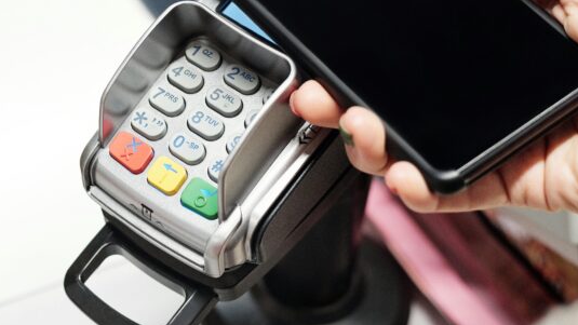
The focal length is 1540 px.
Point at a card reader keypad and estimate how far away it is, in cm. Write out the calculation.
Pixel: (190, 126)
Opposite edges: (153, 195), (227, 54)
Apparent size = √((227 - 153)² + (195 - 54)²) = 159 px
Actual size ≈ 6.1 cm
Depth = focal length · actual size / apparent size = 1540 · 6.1 / 159 = 59.1 cm
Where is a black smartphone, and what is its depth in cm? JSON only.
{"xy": [401, 21], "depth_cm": 59.8}
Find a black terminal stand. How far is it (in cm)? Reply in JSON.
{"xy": [319, 306], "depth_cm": 68.9}
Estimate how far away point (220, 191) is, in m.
0.567
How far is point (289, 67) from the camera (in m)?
0.578
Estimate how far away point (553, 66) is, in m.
0.587
